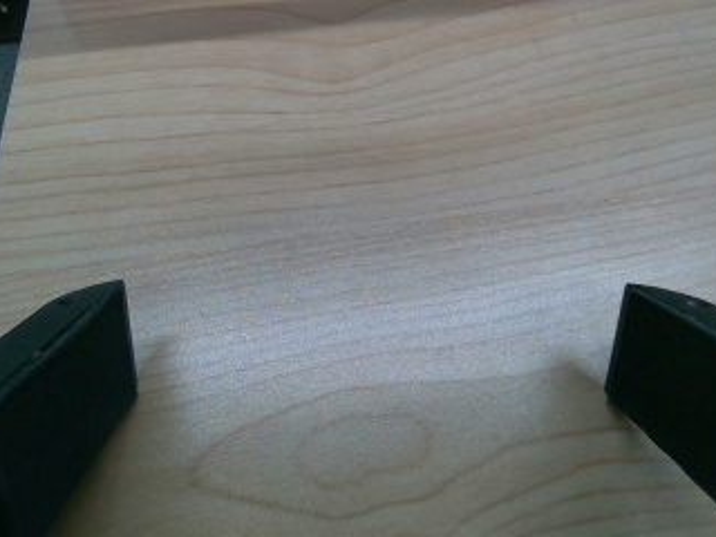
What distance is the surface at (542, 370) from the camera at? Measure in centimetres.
10.2 cm
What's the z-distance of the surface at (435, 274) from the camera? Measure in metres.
0.110 m
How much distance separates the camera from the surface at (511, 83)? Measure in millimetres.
138 mm
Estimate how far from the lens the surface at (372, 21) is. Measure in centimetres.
14.6 cm
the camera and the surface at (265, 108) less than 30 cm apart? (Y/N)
Y
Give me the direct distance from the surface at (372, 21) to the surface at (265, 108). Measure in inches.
1.8 in
